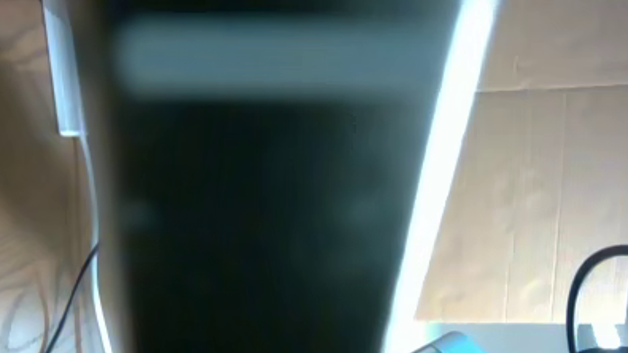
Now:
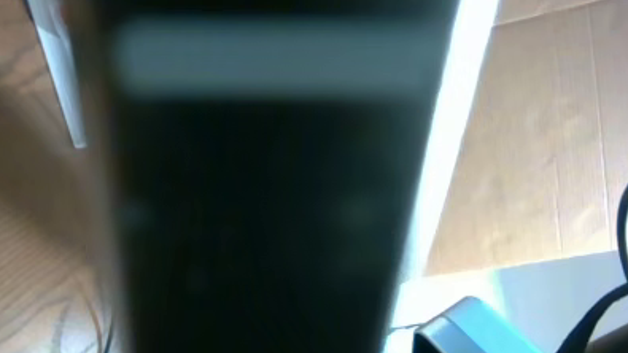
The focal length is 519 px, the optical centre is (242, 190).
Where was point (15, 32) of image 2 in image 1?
[22, 9]
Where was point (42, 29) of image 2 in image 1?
[48, 10]
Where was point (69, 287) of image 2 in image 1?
[28, 273]
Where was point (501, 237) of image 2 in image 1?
[452, 294]
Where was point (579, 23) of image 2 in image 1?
[556, 104]
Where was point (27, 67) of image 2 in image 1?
[28, 46]
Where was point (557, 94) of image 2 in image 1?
[525, 167]
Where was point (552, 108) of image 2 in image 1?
[519, 180]
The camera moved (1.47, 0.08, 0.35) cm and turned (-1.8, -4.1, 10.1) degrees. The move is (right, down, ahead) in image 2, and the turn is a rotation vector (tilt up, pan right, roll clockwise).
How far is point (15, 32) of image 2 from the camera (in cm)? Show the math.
In image 1: (22, 9)
Lens distortion: small
With the camera's turn undone = (22, 9) rotated by (1.8, 4.1, -10.1) degrees = (34, 34)
Shift in x = 34 - 15 = 19 px
Pixels from centre = 34 - 242 = -208 px
Depth = (focal length * move right - pixels from centre * move ahead) / shift = (519 * 1.47 - (-208) * 0.35) / 19 = (762.93 - (-72.8)) / 19 = 835.73 / 19 = 44.0 cm
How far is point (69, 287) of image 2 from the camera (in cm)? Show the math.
In image 1: (28, 273)
Lens distortion: small
With the camera's turn undone = (28, 273) rotated by (1.8, 4.1, -10.1) degrees = (87, 286)
Shift in x = 87 - 69 = 18 px
Pixels from centre = 87 - 242 = -155 px
Depth = (focal length * move right - pixels from centre * move ahead) / shift = (519 * 1.47 - (-155) * 0.35) / 18 = (762.93 - (-54.25)) / 18 = 817.18 / 18 = 45.4 cm
